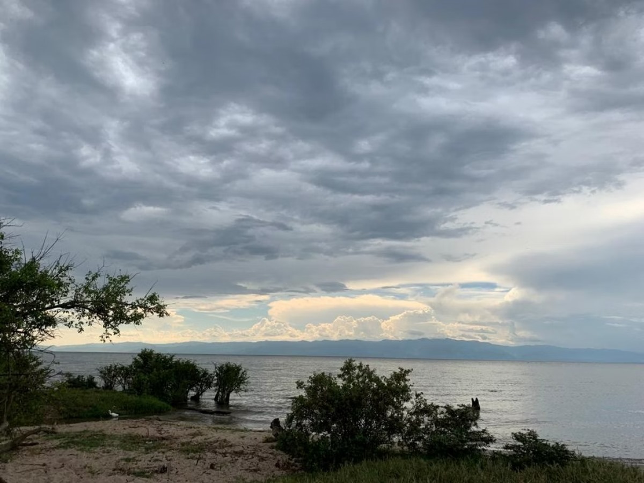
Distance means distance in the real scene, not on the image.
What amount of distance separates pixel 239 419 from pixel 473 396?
43.6 m

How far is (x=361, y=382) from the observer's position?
17.0 meters

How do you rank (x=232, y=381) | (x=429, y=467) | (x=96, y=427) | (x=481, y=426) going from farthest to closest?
(x=232, y=381) → (x=481, y=426) → (x=96, y=427) → (x=429, y=467)

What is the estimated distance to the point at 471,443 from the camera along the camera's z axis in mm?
15125

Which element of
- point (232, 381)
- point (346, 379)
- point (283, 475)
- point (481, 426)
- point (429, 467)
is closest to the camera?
point (429, 467)

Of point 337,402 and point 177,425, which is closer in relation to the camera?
point 337,402

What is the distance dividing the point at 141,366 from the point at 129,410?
8840 mm

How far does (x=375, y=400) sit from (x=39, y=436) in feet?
49.4

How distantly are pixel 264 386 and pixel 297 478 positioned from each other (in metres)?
64.7

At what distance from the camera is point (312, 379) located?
1722cm

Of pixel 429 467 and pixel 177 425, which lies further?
pixel 177 425

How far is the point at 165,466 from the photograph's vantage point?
1552 centimetres

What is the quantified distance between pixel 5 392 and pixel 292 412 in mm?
9525

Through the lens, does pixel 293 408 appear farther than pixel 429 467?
Yes

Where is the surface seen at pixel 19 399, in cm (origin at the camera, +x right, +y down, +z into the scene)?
(-664, 346, 1027)

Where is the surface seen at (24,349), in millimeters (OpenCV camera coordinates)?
(-6458, 2347, 10156)

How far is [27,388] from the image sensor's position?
10.0 metres

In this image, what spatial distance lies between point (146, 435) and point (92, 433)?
2583 millimetres

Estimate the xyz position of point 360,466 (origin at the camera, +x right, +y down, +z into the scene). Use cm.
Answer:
(107, 617, 1283)

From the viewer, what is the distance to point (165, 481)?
13641 millimetres

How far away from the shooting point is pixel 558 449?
42.5 ft

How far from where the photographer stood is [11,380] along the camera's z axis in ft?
32.2

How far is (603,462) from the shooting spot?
1277 centimetres
